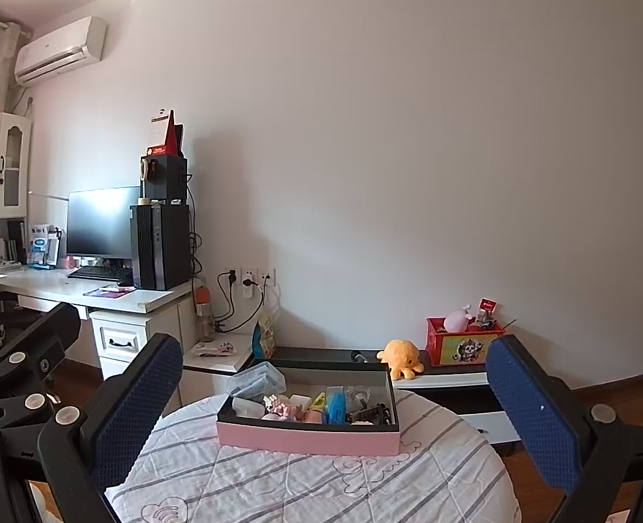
[request] Camera distance of point (374, 113)?
1. 351 centimeters 2. 73 centimeters 3. 160 centimeters 4. 33 centimeters
[reply] 3
[request] Point (344, 62) is how far from the camera?
1. 159 centimeters 2. 95 centimeters
[reply] 1
[request] Pick the nearer of point (492, 259) and point (311, 501).
1. point (492, 259) 2. point (311, 501)
[reply] 2
[request] i need the depth for point (180, 227)
1. 158 centimeters 2. 69 centimeters 3. 46 centimeters 4. 104 centimeters
[reply] 1
[request] How far back from the lens is point (327, 399)?
1. 626 centimeters 2. 285 centimeters 3. 130 centimeters 4. 59 centimeters
[reply] 4
[request] Guess how far point (589, 268) is from the lens.
1. 71 centimeters 2. 155 centimeters 3. 339 centimeters 4. 33 centimeters
[reply] 2
